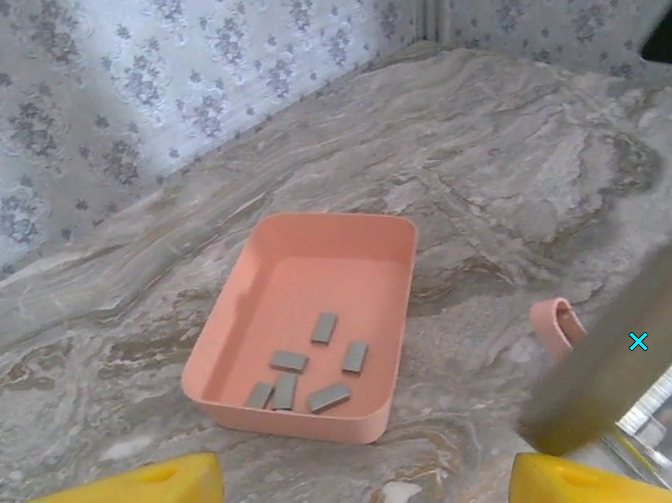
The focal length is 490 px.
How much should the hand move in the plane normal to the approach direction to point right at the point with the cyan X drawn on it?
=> right 4.5 cm and up 3.0 cm
